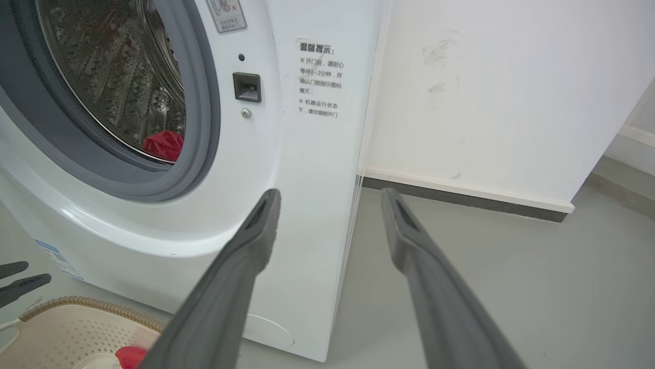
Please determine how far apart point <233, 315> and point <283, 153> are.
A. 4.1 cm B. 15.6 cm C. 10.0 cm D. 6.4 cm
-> B
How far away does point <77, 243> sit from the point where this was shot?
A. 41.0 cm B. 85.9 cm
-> A
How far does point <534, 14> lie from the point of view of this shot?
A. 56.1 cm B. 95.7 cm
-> A
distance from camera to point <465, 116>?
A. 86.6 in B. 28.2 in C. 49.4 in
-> B
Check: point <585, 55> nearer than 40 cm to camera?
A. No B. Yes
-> A
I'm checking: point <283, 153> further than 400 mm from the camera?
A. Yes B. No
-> B
